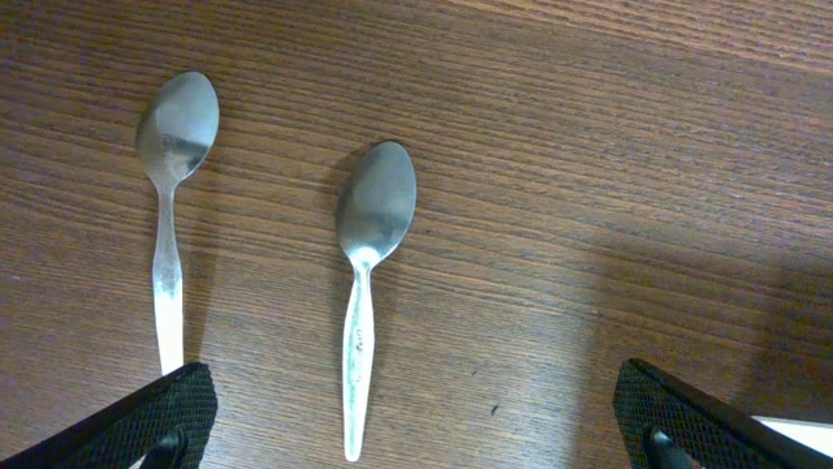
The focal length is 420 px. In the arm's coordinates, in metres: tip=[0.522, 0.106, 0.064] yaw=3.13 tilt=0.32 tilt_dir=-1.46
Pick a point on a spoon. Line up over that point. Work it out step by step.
Spoon: at (180, 119)
Spot straight below the gripper: (422, 296)
Gap right in the picture ≈ -0.086 m
Gap up in the picture ≈ 0.065 m
Picture right, in the arm's axes = (cos(yaw), sin(yaw)) = (cos(3.13), sin(3.13)) = (-1.000, 0.012)
Picture up, in the arm's axes = (-sin(yaw), cos(yaw)) = (-0.012, -1.000)
Move = gap right × picture right + gap up × picture up = -0.086 × (-1.000, 0.012) + 0.065 × (-0.012, -1.000) = (0.085, -0.066) m
Target = tip + move = (0.522, 0.106) + (0.085, -0.066) = (0.607, 0.040) m
Length of the move = √(0.085² + (-0.066)²) = 0.108 m
Lined up already (within 0.02 m)? 0.108 ≥ 0.02, so no
